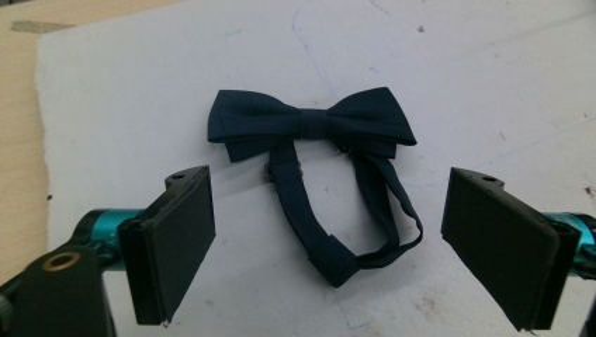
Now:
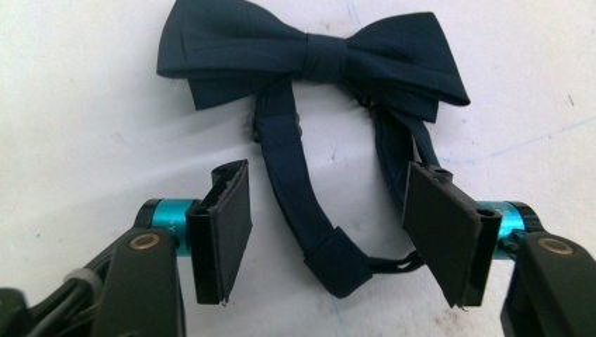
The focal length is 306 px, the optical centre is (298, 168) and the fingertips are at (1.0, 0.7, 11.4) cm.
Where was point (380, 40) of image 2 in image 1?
[350, 108]
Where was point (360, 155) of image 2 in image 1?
[345, 186]
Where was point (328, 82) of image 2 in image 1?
[318, 138]
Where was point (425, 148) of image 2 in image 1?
[389, 177]
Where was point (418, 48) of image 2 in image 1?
[377, 110]
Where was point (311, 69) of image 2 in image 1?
[305, 131]
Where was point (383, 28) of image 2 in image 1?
[352, 101]
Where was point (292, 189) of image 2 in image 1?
[297, 211]
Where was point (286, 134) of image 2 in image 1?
[290, 174]
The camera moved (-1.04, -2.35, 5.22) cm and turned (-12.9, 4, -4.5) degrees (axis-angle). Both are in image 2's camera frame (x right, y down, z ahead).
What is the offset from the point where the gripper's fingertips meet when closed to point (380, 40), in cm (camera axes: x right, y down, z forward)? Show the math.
In image 1: (350, 108)
Lens distortion: small
Corrected for the turn = (350, 108) rotated by (12.9, -4, 4.5) degrees = (339, 37)
Shift in x = 339 − 380 = -41 px
Pixels from centre = 339 − 298 = 41 px
Depth = (focal length × move right − pixels from centre × move ahead) / shift = (306 × (-1.04) − 41 × 5.22) / (-41) = (-318.24 − 214.02) / (-41) = -532.26 / (-41) = 13.0 cm
Right of the camera = (x − centre x) × depth / focal length = (380 − 298) × 13.0 / 306 = 3.5 cm
Down from the camera = (y − centre y) × depth / focal length = (40 − 168) × 13.0 / 306 = -5.4 cm
From the fingertips = (right, down, depth) − fingertips = (3.5, -5.4, 13.0) − (1.0, 0.7, 11.4) = (2.5, -6.1, 1.6) cm
Between the fingers? no
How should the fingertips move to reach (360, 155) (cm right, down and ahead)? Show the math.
In image 1: (345, 186)
Lens distortion: small
Corrected for the turn = (345, 186) rotated by (12.9, -4, 4.5) degrees = (325, 120)
Shift in x = 325 − 360 = -35 px
Pixels from centre = 325 − 298 = 27 px
Depth = (focal length × move right − pixels from centre × move ahead) / shift = (306 × (-1.04) − 27 × 5.22) / (-35) = (-318.24 − 140.94) / (-35) = -459.18 / (-35) = 13.1 cm
Right of the camera = (x − centre x) × depth / focal length = (360 − 298) × 13.1 / 306 = 2.7 cm
Down from the camera = (y − centre y) × depth / focal length = (155 − 168) × 13.1 / 306 = -0.6 cm
From the fingertips = (right, down, depth) − fingertips = (2.7, -0.6, 13.1) − (1.0, 0.7, 11.4) = (1.7, -1.3, 1.7) cm
Between the fingers? no
